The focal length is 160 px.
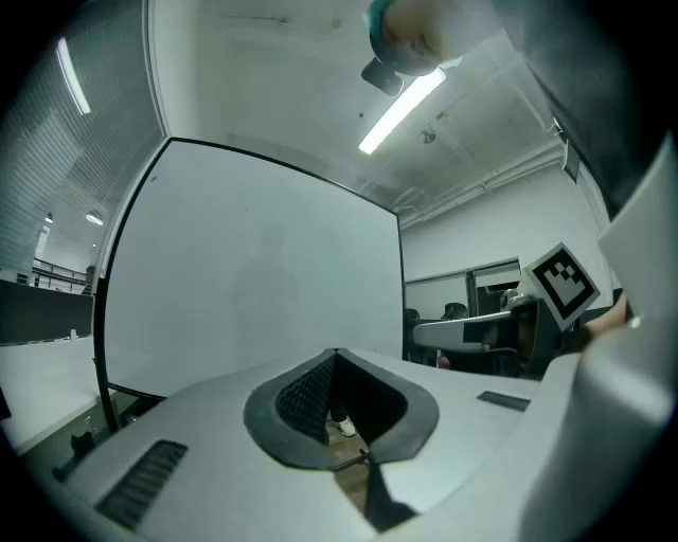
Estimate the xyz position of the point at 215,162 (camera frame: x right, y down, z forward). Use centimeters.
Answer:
(-39.9, -35.1, 38.9)

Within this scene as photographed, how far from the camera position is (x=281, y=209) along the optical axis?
481 mm

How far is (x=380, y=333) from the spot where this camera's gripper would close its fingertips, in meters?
0.55

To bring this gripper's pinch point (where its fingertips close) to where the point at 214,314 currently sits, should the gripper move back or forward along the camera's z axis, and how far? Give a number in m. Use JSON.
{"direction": "forward", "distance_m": 0.228}

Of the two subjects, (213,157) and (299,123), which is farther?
(299,123)

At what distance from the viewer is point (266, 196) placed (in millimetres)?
462

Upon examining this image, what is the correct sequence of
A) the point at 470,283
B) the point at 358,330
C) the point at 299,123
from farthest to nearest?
the point at 470,283 → the point at 299,123 → the point at 358,330

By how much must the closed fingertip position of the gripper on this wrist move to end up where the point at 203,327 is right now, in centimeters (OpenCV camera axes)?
(-34.1, 9.3, 20.8)

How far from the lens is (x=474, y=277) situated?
6.217ft

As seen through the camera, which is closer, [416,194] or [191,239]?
[191,239]

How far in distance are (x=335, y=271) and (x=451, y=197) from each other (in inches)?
112.83

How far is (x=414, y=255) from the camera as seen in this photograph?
296.6cm

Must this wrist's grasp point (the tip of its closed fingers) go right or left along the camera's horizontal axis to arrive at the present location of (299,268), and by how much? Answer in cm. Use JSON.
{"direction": "left", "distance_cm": 12.4}

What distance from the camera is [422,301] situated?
262.1 centimetres

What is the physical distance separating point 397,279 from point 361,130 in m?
2.01

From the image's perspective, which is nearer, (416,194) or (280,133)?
(280,133)

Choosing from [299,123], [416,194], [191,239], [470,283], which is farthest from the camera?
[416,194]

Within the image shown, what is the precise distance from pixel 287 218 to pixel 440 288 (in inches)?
107.95

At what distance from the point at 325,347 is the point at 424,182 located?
2840mm

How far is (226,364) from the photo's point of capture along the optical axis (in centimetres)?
32.6

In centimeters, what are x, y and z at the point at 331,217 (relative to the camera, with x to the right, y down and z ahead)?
(-2.3, -19.1, 57.2)

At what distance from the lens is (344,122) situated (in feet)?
5.04

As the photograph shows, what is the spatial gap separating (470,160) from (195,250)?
3.11m

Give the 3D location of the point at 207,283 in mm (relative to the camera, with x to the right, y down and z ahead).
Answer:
(-334, 36, 343)

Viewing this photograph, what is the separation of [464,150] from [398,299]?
251.2cm

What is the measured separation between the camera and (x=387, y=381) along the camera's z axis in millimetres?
64

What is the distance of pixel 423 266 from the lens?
278.1 centimetres
